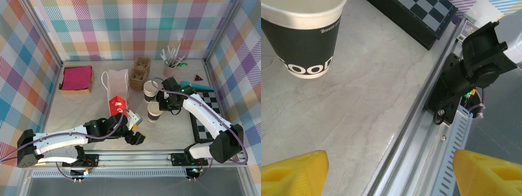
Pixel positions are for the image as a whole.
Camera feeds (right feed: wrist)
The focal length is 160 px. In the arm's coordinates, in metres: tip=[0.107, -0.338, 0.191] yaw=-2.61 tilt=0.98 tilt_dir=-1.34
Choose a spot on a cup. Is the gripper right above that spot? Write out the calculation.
Cup: pixel (305, 40)
Going straight down, the gripper lands at: (344, 170)
Error right in the image ≈ -0.069 m
Error up in the image ≈ 0.110 m
Image right, in the arm's axes = (cos(yaw), sin(yaw)) = (cos(-2.61), sin(-2.61)) = (-0.862, -0.507)
Image up, in the arm's axes = (-sin(yaw), cos(yaw)) = (0.507, -0.862)
Move = error right × image right + error up × image up = -0.069 × (-0.862, -0.507) + 0.110 × (0.507, -0.862) = (0.115, -0.060) m
Goal = tip + move = (0.107, -0.338) + (0.115, -0.060) = (0.222, -0.398) m
Length of the move = √(0.115² + (-0.060)²) = 0.130 m
Lined up (within 0.02 m)? 0.130 ≥ 0.02, so no
